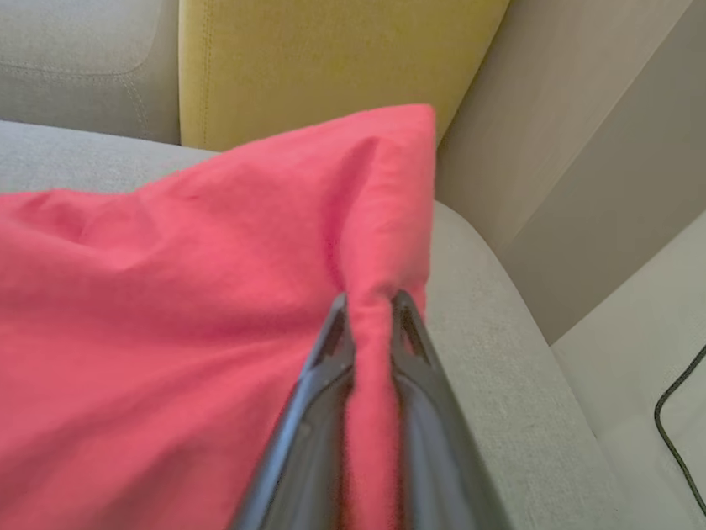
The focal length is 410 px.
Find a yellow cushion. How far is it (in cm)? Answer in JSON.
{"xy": [339, 23], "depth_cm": 38.1}
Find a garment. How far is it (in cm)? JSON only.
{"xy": [81, 326], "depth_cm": 11.3}
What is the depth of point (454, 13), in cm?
39.5
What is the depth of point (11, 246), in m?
0.121
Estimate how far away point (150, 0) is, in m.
0.565
